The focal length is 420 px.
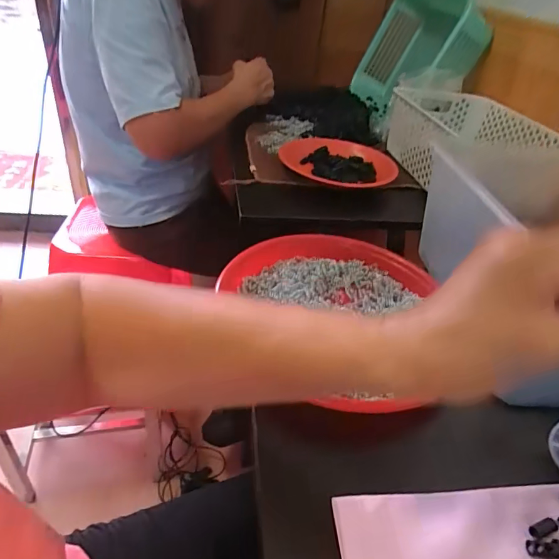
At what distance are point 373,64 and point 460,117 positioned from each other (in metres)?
0.467

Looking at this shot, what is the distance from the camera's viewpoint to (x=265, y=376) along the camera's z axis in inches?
9.64

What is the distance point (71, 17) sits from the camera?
0.719 m

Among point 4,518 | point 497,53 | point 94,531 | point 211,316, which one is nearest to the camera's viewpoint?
point 4,518

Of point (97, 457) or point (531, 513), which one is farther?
point (97, 457)

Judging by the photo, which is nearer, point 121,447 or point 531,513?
point 531,513

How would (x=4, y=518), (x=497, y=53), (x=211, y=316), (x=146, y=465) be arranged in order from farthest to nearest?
(x=146, y=465)
(x=497, y=53)
(x=211, y=316)
(x=4, y=518)

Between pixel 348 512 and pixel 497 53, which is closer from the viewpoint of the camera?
pixel 348 512

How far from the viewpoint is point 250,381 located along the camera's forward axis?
0.251 meters

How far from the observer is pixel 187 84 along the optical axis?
86.2cm

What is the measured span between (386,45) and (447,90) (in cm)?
43.3

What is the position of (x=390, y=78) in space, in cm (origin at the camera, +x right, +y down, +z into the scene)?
(31.4, -57.1, 119.8)

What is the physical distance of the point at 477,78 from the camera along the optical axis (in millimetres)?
878

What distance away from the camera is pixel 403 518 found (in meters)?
0.278

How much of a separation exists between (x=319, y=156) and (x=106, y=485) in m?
0.928

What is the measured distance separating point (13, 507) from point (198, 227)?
29.72 inches

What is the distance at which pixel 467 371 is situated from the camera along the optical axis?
0.629 ft

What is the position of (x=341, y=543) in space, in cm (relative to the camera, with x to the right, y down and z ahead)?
(3.9, 16.4, 26.2)

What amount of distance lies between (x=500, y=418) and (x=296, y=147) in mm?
557

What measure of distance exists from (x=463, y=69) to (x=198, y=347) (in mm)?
901

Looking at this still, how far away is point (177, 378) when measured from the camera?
262 millimetres

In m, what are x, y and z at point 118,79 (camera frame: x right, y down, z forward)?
(-0.250, -0.311, 0.655)

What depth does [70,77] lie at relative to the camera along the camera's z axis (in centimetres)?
83.6
